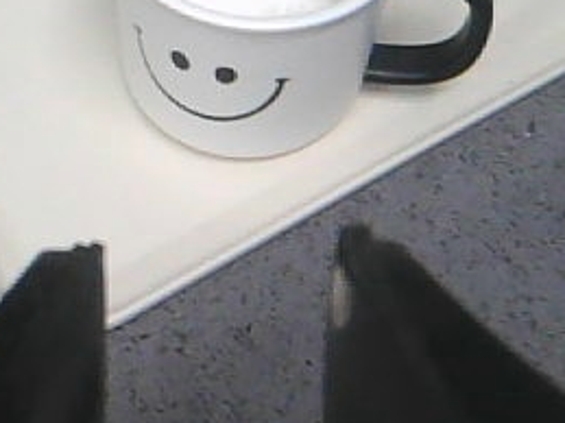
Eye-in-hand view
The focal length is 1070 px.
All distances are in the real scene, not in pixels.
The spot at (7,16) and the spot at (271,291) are 14.3cm apart.
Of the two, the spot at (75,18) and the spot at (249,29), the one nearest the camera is the spot at (249,29).
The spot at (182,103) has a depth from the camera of 34.1cm.
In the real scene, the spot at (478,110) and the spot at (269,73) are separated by 9.5cm, point to point.
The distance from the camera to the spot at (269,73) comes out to 31.3cm.
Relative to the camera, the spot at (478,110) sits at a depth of 37.5cm.
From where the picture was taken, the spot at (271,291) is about 35.1cm away.
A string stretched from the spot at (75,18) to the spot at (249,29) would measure 12.2cm.
